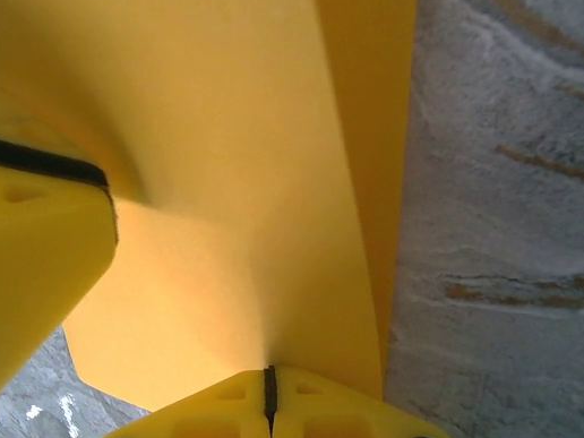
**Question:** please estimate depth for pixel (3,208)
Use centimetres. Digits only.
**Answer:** 5.7

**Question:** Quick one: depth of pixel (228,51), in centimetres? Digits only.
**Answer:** 6.5

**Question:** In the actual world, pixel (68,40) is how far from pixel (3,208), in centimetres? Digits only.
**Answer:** 3.8

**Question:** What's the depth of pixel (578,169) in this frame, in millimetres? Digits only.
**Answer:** 54

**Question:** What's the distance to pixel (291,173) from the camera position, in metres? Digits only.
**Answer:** 0.069

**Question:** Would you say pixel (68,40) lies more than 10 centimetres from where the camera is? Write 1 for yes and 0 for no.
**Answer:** 0

